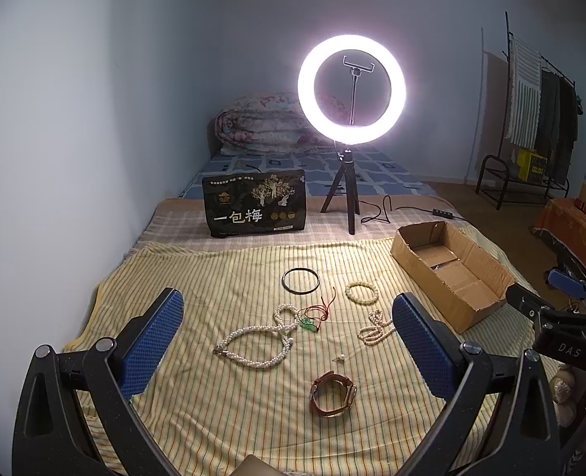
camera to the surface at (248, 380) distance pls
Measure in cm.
29.7
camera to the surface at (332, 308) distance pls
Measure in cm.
41.0
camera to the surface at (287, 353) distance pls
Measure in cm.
33.9
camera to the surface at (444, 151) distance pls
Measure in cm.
185.1
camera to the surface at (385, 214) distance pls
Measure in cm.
68.5
